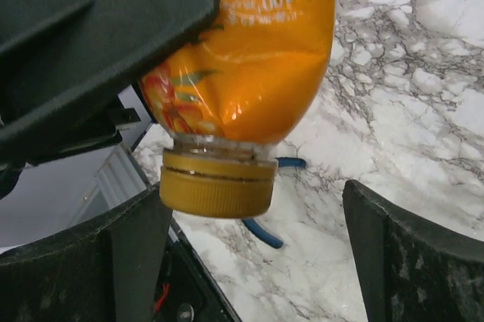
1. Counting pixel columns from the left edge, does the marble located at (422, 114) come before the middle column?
No.
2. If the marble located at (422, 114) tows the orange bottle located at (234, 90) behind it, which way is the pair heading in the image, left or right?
Right.
